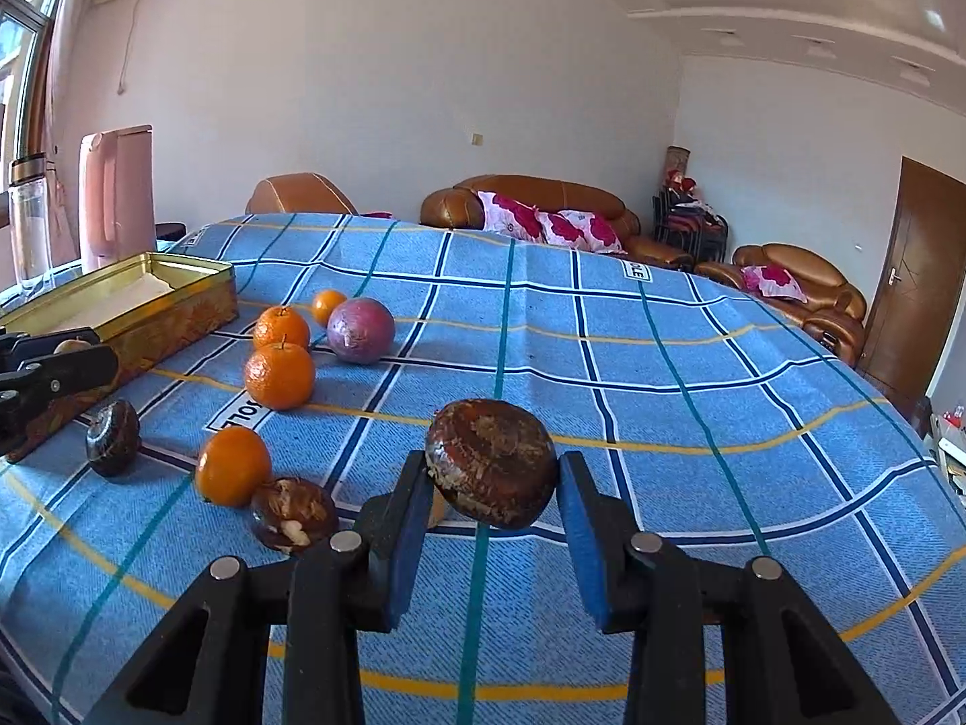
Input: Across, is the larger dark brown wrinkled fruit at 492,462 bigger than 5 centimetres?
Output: no
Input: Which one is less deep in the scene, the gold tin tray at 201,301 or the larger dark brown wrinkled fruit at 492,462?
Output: larger dark brown wrinkled fruit
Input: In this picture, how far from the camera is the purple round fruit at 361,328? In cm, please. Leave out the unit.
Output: 27.9
